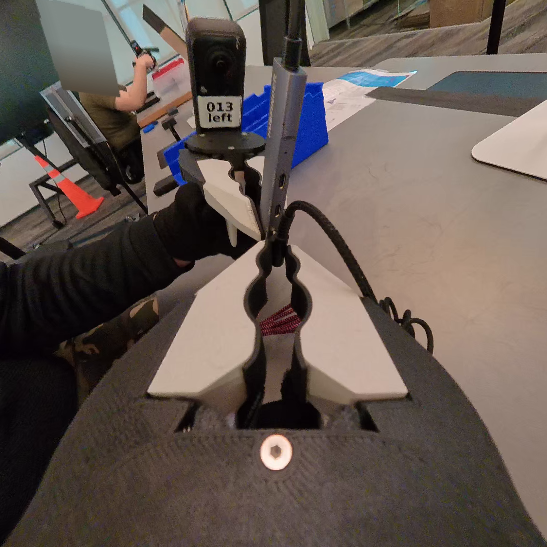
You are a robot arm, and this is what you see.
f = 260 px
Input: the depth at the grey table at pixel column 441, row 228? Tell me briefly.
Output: 28.9 centimetres or so.
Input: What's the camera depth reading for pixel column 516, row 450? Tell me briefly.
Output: 16.3 centimetres from the camera.
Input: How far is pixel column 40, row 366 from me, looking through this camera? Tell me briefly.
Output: Somewhere near 33.3 centimetres.
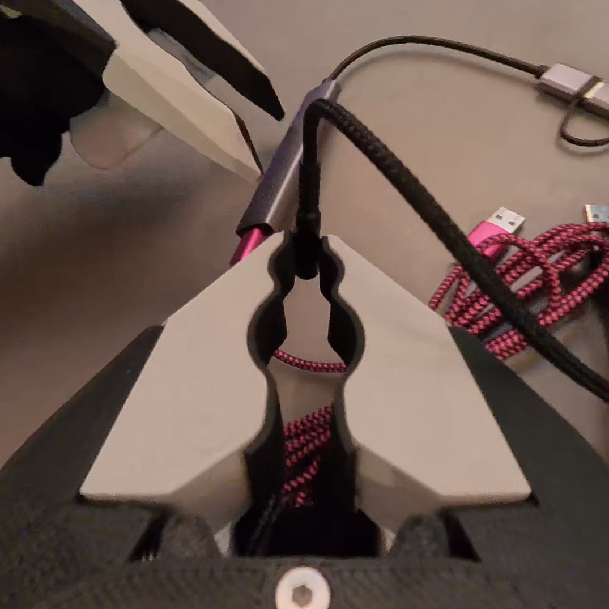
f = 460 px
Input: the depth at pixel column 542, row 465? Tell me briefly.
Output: 6.8 centimetres or so.
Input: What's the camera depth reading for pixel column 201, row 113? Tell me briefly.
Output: 16.6 centimetres from the camera.
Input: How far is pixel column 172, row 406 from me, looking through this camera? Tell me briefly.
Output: Somewhere near 7.9 centimetres.
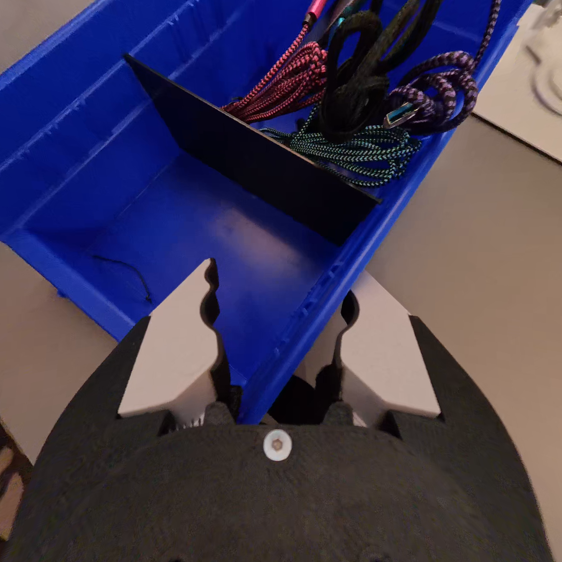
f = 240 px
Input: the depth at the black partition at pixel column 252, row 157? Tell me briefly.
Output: 16.2 centimetres or so.
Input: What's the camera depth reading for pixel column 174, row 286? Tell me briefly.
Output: 19.5 centimetres from the camera.
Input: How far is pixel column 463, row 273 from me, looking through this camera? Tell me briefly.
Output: Somewhere near 19.4 centimetres.
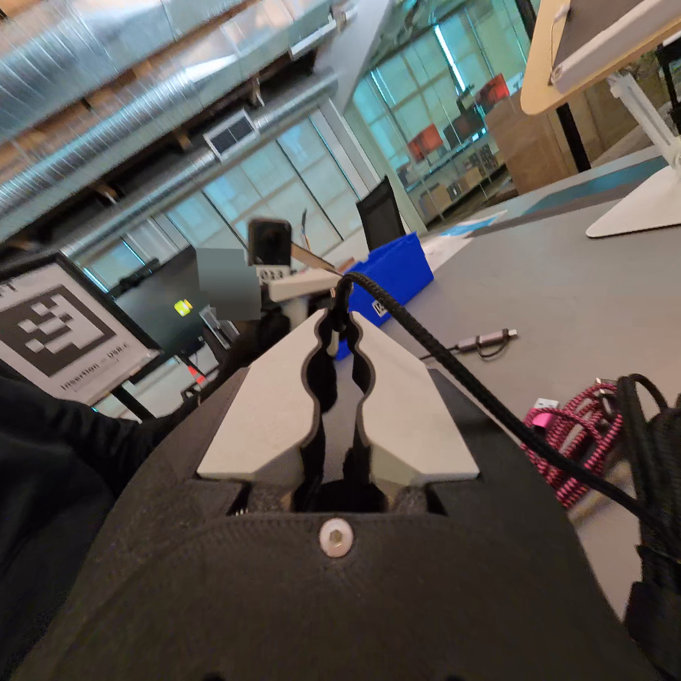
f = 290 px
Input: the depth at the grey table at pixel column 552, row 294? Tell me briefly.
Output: 30.3 centimetres or so.
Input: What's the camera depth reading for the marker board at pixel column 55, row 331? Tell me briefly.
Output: 60.9 centimetres from the camera.
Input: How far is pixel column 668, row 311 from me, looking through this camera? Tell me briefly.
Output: Somewhere near 20.6 centimetres.
